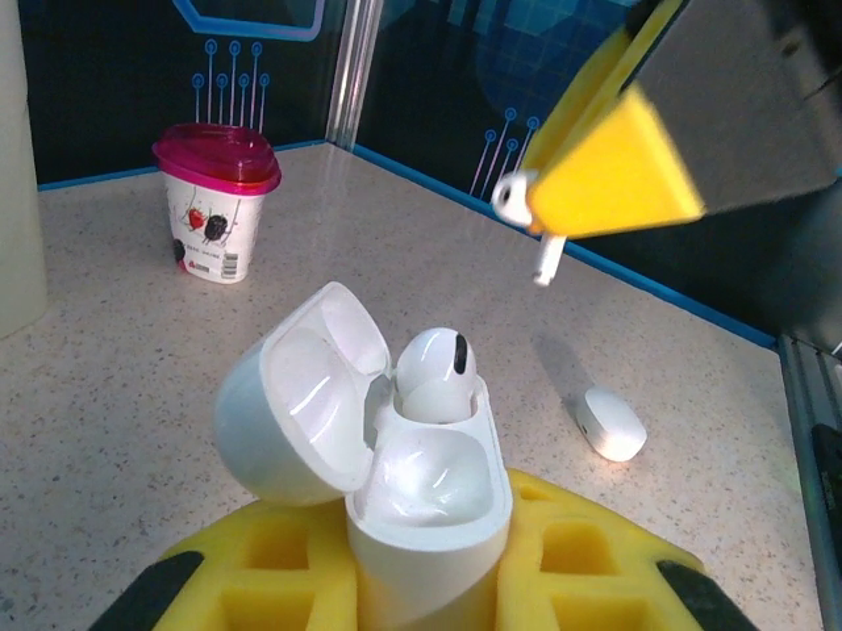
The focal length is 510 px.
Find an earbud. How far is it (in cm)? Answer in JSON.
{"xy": [437, 367], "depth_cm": 8.8}
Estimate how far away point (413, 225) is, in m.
0.643
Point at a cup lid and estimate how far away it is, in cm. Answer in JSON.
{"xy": [226, 158], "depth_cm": 38.0}
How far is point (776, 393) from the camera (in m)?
0.532
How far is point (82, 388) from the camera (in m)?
0.311
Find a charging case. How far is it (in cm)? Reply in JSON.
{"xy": [311, 426], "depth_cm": 5.9}
